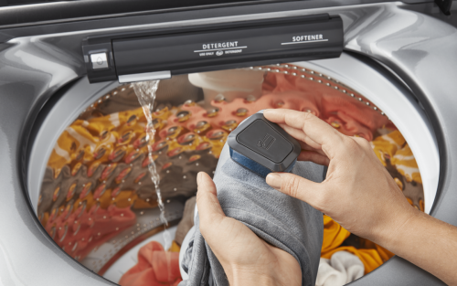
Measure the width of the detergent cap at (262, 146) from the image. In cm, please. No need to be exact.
Close to 6 centimetres.

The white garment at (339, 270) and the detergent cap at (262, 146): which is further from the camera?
the white garment

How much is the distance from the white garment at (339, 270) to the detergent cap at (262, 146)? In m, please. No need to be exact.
approx 0.35 metres

